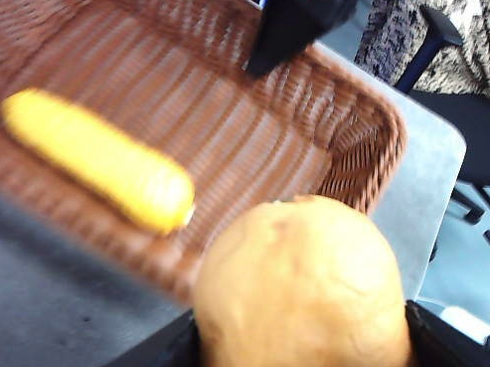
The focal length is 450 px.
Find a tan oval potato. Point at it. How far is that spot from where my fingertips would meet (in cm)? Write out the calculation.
Where the fingertips would meet: pixel (306, 316), depth ≈ 13.3 cm
Tan oval potato: pixel (304, 334), depth ≈ 9.4 cm
Forward = object depth − fingertip depth = 9.4 − 13.3 = -3.9 cm
Right of the fingertips ≈ 0.0 cm
Down from the fingertips ≈ -0.4 cm
Straight-line distance = √(forward² + right² + down²) = √((-3.9)² + 0.0² + (-0.4)²) = 3.9 cm
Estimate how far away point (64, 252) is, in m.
0.397
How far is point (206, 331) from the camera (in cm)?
10.6
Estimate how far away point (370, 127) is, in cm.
40.3
